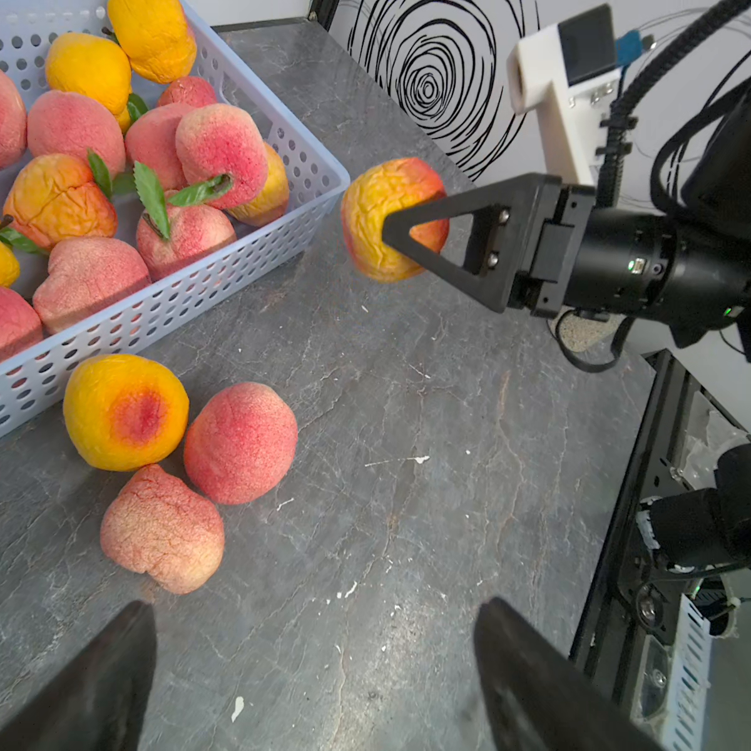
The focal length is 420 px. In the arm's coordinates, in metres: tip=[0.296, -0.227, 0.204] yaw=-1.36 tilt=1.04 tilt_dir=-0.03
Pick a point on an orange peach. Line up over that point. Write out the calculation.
Orange peach: at (161, 525)
Where the gripper would land: (190, 631)
Offset right in the picture ≈ -0.030 m
Offset up in the picture ≈ 0.045 m
Picture right, in the arm's axes = (cos(yaw), sin(yaw)) = (cos(-1.36), sin(-1.36)) = (0.209, -0.978)
Picture up, in the arm's axes = (-sin(yaw), cos(yaw)) = (0.978, 0.209)
Move = offset right × picture right + offset up × picture up = -0.030 × (0.209, -0.978) + 0.045 × (0.978, 0.209) = (0.038, 0.039) m
Target = tip + move = (0.296, -0.227) + (0.038, 0.039) = (0.334, -0.188) m
Distance to move = √(0.038² + 0.039²) = 0.054 m
Lined up to begin with (within 0.02 m)? 0.054 ≥ 0.02, so no
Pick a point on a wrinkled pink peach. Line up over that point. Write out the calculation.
Wrinkled pink peach: at (69, 123)
Where the gripper would land: (190, 631)
Offset right in the picture ≈ -0.137 m
Offset up in the picture ≈ 0.294 m
Picture right, in the arm's axes = (cos(yaw), sin(yaw)) = (cos(-1.36), sin(-1.36)) = (0.209, -0.978)
Picture up, in the arm's axes = (-sin(yaw), cos(yaw)) = (0.978, 0.209)
Move = offset right × picture right + offset up × picture up = -0.137 × (0.209, -0.978) + 0.294 × (0.978, 0.209) = (0.259, 0.195) m
Target = tip + move = (0.296, -0.227) + (0.259, 0.195) = (0.555, -0.032) m
Distance to move = √(0.259² + 0.195²) = 0.324 m
Lined up to begin with (within 0.02 m)? 0.324 ≥ 0.02, so no
